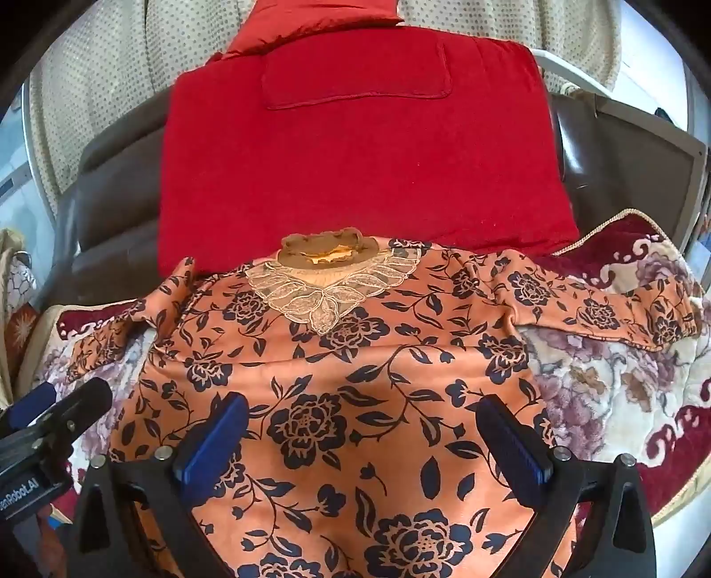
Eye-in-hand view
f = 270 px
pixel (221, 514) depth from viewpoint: 11.8 centimetres
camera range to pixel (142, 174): 29.4 centimetres
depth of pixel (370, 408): 16.8 centimetres
